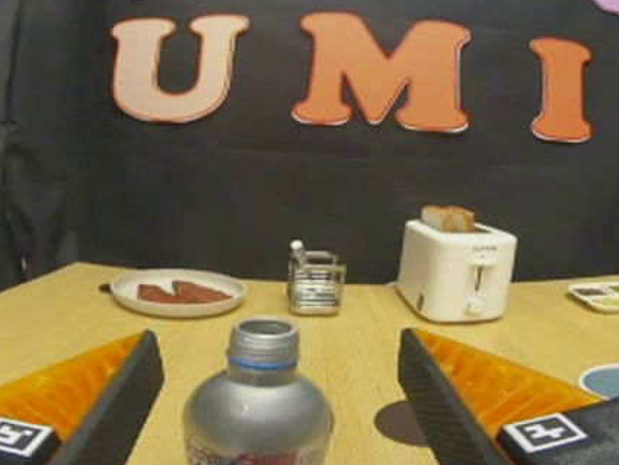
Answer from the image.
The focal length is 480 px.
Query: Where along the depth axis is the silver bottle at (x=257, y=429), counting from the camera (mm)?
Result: I'd estimate 192mm.
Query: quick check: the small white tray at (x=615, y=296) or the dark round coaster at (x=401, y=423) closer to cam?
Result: I'd say the dark round coaster.
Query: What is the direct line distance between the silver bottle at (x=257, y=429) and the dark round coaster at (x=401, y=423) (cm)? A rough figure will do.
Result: Around 23cm, point to point.
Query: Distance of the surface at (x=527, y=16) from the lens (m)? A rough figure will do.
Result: It's about 0.78m away.
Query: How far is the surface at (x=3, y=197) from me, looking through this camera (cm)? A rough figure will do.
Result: 87cm, roughly.
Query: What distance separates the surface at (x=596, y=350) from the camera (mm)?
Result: I'd estimate 514mm.
